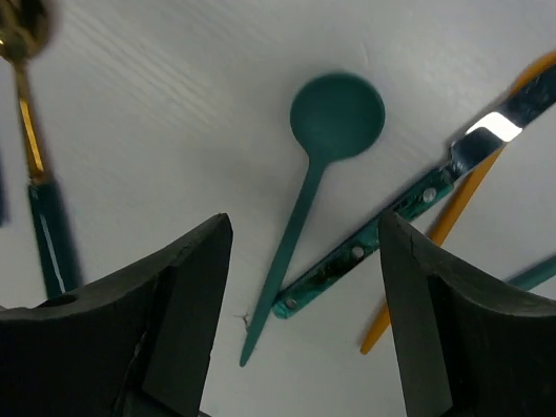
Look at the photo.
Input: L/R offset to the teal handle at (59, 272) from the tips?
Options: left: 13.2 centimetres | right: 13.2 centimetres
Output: left: 13.2 centimetres
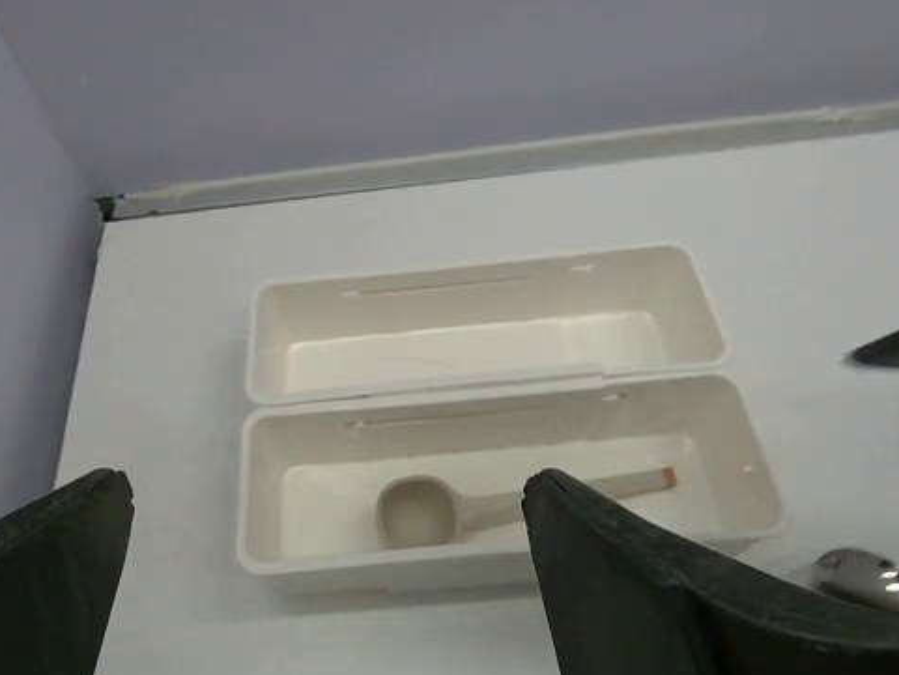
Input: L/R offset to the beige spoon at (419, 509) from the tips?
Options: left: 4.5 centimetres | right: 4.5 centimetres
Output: right: 4.5 centimetres
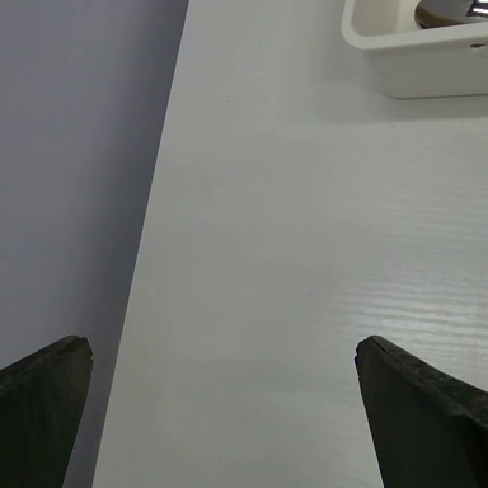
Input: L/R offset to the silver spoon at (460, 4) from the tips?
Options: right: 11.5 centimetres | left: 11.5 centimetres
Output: right: 11.5 centimetres
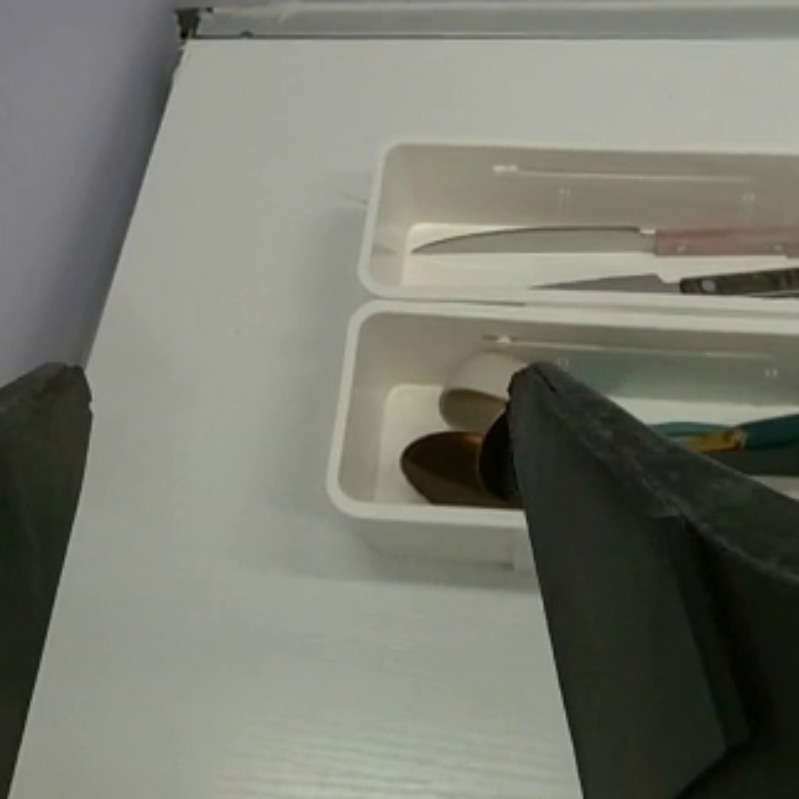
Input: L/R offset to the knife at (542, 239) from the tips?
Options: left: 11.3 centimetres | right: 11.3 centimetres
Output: right: 11.3 centimetres
